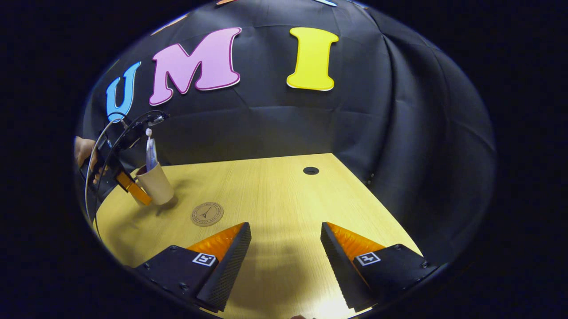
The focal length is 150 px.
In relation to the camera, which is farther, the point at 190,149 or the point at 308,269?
the point at 190,149

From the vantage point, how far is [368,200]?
31.9 cm

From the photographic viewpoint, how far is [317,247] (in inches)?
8.52

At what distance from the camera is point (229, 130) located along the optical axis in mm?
487

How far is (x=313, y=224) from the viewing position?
0.272 meters

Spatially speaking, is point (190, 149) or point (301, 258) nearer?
point (301, 258)

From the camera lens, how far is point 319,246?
218 mm

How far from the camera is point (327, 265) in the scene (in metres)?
0.175

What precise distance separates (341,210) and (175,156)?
0.682m

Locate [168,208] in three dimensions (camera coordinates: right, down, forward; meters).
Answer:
(-0.344, 0.152, 0.297)

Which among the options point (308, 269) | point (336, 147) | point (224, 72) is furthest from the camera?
point (336, 147)

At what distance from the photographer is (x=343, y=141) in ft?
1.912

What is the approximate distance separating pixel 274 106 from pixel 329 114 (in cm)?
21.3

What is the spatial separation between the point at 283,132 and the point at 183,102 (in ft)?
1.321

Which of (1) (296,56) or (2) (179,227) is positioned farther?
(1) (296,56)

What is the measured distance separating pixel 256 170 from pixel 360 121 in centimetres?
47.8

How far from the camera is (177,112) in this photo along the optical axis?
378 mm

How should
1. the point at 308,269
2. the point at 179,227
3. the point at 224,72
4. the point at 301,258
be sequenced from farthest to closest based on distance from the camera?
the point at 224,72 → the point at 179,227 → the point at 301,258 → the point at 308,269

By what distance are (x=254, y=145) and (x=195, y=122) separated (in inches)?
10.05

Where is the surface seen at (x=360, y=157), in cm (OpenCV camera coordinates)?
(34.8, -3.1, 59.1)

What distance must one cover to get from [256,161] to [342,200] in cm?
38.1

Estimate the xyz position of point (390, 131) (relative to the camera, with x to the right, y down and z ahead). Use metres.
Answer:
(0.430, -0.146, 0.450)

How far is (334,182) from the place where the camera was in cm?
42.0
